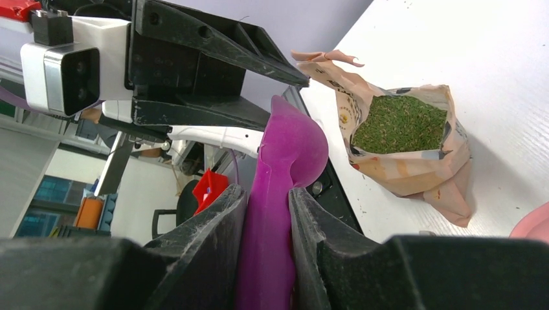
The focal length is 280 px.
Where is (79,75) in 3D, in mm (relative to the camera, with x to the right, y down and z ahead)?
(-125, -51, 179)

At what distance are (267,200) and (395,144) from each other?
1.087ft

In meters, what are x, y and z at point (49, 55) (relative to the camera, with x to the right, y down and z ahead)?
(-0.130, -0.057, 0.161)

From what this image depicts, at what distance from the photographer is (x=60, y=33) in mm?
171

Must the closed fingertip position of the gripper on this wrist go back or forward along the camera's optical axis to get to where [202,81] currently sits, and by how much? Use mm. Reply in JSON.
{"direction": "forward", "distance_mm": 84}

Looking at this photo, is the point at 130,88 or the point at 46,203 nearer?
the point at 130,88

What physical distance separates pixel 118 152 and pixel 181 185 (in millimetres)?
1976

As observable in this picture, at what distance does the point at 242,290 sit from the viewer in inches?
4.09

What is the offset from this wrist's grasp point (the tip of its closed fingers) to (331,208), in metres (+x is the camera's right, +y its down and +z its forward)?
(0.126, 0.095, 0.431)

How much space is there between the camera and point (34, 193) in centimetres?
258.2

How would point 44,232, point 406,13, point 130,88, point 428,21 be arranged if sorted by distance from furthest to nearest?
point 44,232 → point 406,13 → point 428,21 → point 130,88

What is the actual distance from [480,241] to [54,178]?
3543 mm

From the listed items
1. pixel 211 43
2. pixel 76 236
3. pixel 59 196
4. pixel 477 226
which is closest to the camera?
pixel 211 43

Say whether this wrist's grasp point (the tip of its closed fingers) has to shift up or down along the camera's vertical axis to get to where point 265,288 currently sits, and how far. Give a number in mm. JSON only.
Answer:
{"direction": "down", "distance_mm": 32}

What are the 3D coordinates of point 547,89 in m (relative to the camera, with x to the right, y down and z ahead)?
(0.345, -0.081, 0.347)

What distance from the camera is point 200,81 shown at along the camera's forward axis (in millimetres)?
232

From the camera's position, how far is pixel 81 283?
3.0 cm

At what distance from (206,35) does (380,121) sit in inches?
12.23

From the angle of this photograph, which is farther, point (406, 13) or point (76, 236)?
point (76, 236)

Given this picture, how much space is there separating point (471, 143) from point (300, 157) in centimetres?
34.7

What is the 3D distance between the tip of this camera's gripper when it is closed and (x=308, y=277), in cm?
7.9

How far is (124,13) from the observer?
0.757 feet

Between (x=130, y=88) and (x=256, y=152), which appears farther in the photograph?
(x=256, y=152)

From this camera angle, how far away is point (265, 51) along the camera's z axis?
0.755ft

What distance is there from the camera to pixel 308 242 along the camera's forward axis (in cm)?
7.8

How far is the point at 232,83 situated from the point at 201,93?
3.0 cm

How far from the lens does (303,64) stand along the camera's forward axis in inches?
13.96
